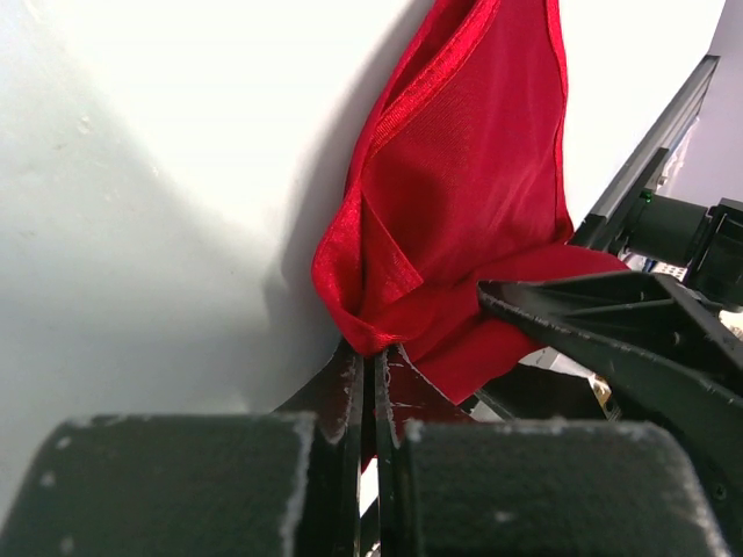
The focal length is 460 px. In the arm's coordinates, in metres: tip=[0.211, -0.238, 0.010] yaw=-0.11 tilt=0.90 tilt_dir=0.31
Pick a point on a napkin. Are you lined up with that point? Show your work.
Napkin: at (464, 209)
Going straight down, the gripper lands at: (345, 323)
Error right in the picture ≈ 0.056 m
Error up in the picture ≈ 0.026 m
Picture right, in the arm's axes = (cos(yaw), sin(yaw)) = (cos(-0.11), sin(-0.11)) = (0.994, -0.110)
Picture up, in the arm's axes = (-sin(yaw), cos(yaw)) = (0.110, 0.994)
Move = error right × picture right + error up × picture up = 0.056 × (0.994, -0.110) + 0.026 × (0.110, 0.994) = (0.059, 0.020) m
Target = tip + move = (0.211, -0.238) + (0.059, 0.020) = (0.270, -0.218) m
Length of the move = √(0.059² + 0.020²) = 0.062 m
Lined up (within 0.02 m)? 0.062 ≥ 0.02, so no
